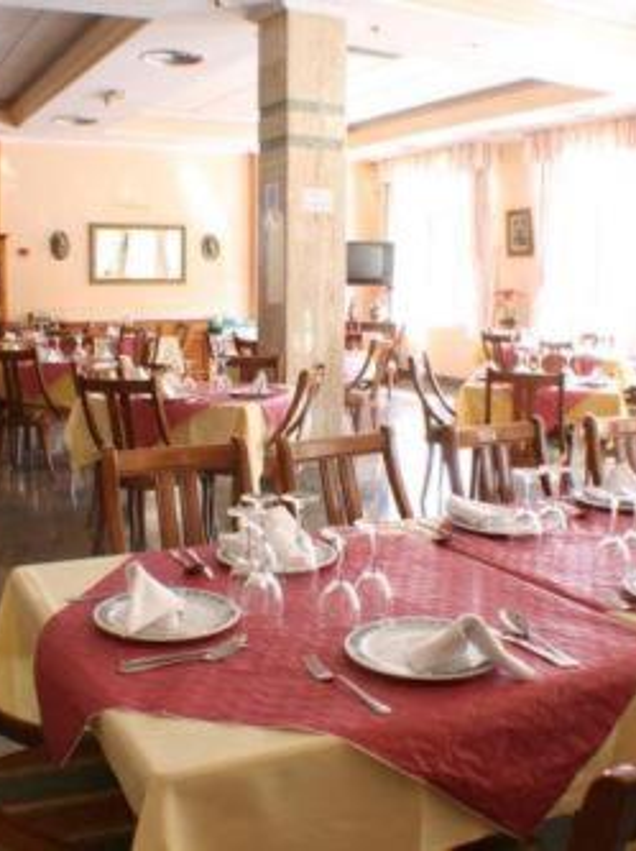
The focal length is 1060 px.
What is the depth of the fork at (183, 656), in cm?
187.0
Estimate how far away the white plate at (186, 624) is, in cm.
205.1
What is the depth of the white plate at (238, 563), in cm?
244.9
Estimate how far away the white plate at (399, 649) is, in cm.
189.7
